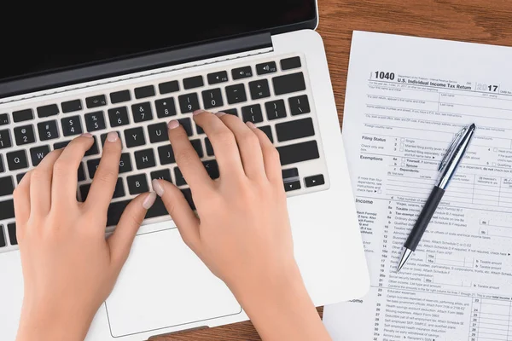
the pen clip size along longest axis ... 42 millimeters
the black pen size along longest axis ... 138 millimeters
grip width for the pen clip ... 5 millimeters
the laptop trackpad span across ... 87 millimeters
